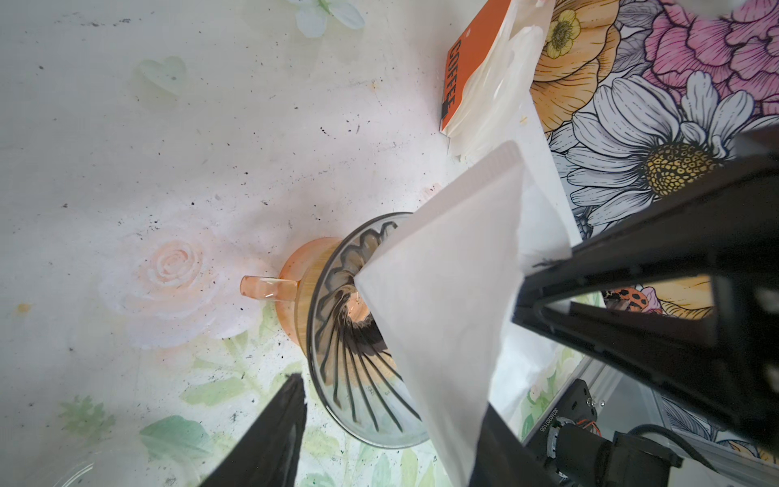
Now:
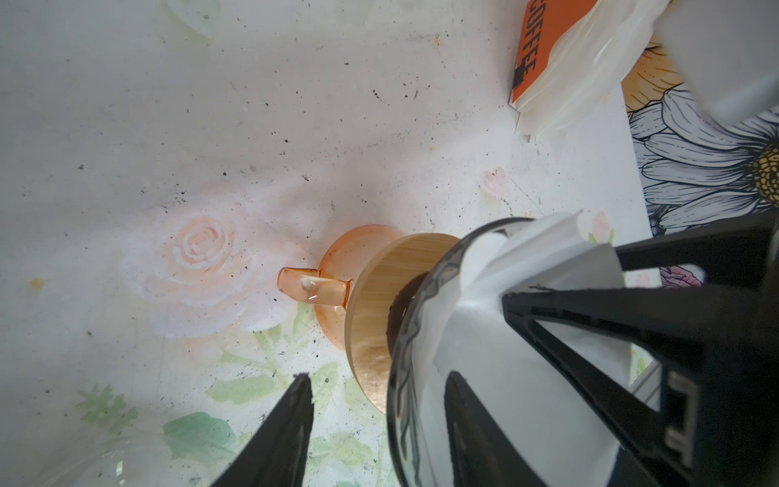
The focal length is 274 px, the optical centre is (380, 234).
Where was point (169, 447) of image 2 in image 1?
[146, 450]
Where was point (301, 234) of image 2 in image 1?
[263, 250]
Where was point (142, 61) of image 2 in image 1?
[119, 116]
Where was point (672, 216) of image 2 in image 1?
[596, 215]
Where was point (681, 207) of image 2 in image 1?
[600, 206]
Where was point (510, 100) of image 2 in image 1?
[440, 128]
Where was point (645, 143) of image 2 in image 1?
[566, 155]
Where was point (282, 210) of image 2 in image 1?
[245, 230]
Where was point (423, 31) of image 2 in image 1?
[360, 78]
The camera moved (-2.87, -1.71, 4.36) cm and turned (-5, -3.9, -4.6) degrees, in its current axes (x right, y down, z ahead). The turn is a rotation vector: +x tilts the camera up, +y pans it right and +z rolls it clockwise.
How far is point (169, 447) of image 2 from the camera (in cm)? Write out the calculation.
Match in image 1: (146, 450)
Lens distortion: small, but non-square pixels can throw off triangulation
Depth by eye ≈ 18.9 cm
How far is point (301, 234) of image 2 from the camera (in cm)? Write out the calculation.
Match in image 1: (263, 250)
Lens distortion: small
Corrected for the turn = (263, 250) rotated by (5, 3.9, 4.6) degrees = (285, 218)
Shift in x = 285 - 301 = -16 px
Pixels from centre = 285 - 380 = -95 px
Depth = (focal length · move right - pixels from centre · move ahead) / shift = (274 · (-2.87) - (-95) · 4.36) / (-16) = (-786.38 - (-414.2)) / (-16) = -372.18 / (-16) = 23.3 cm
